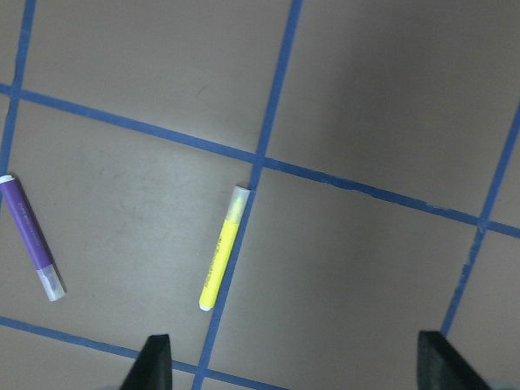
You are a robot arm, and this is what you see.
<question>tool tip to the pen at <239, 198>, in tool frame
A rough figure will do.</question>
<answer>4 centimeters to the left, 3 centimeters up, 25 centimeters forward</answer>
